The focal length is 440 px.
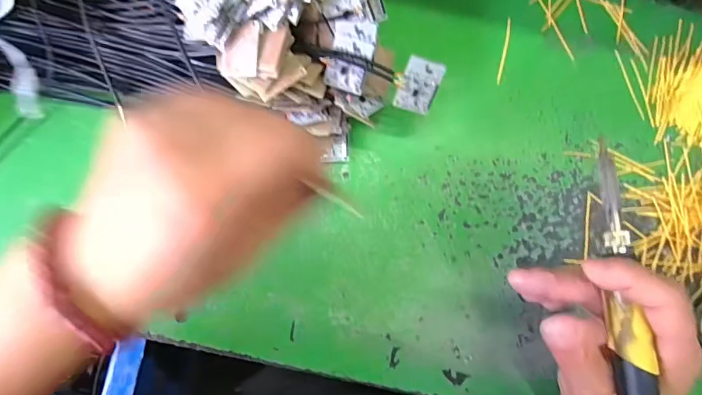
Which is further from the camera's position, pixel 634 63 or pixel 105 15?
pixel 634 63

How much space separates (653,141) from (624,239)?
147 mm

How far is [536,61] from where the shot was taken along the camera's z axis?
33.1 cm

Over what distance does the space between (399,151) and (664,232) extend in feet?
0.66

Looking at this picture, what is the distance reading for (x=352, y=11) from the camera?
268 millimetres

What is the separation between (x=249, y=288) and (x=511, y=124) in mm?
226

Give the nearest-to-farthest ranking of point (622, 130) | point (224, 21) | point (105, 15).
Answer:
point (224, 21)
point (105, 15)
point (622, 130)

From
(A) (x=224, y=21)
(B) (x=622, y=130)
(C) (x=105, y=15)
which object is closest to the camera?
(A) (x=224, y=21)

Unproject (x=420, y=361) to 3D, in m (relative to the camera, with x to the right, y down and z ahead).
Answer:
(0.049, 0.116, 0.309)

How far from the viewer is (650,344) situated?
0.694 ft

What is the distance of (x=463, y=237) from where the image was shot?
1.041ft

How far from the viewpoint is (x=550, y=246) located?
1.045 ft

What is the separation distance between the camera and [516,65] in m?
0.33

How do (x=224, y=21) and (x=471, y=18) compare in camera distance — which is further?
(x=471, y=18)

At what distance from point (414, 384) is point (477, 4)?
28.8 centimetres

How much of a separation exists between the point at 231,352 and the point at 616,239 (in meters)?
0.25

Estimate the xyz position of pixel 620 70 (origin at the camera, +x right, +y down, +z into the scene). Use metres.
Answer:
(0.207, -0.098, 0.335)

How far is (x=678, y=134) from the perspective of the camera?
1.077 feet

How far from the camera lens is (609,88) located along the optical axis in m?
0.33

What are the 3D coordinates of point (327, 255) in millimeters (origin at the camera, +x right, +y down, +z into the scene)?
(-17, 42, 313)

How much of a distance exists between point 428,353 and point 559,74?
0.23m

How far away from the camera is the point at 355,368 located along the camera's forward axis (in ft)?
1.01
